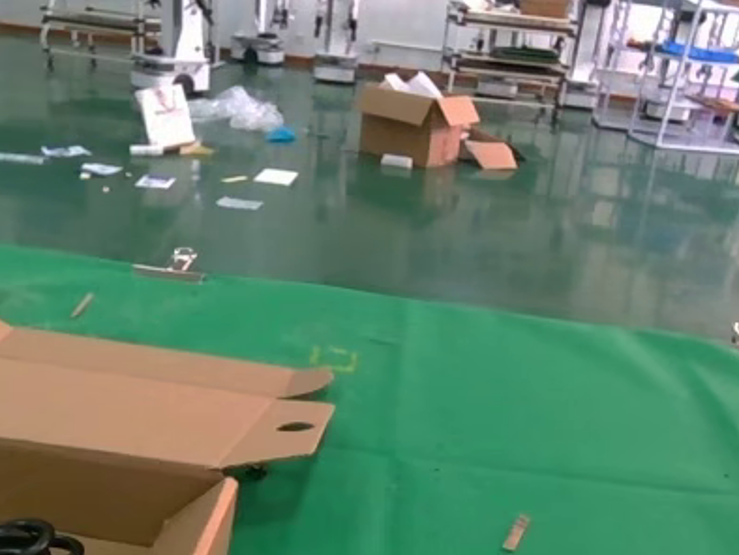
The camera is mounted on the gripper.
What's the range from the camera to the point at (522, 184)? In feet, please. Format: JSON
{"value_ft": 13.5}
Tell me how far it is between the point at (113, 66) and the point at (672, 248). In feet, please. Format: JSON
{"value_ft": 14.9}
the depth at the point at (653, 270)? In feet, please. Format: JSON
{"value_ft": 10.3}
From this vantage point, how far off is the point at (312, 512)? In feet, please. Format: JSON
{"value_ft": 1.4}
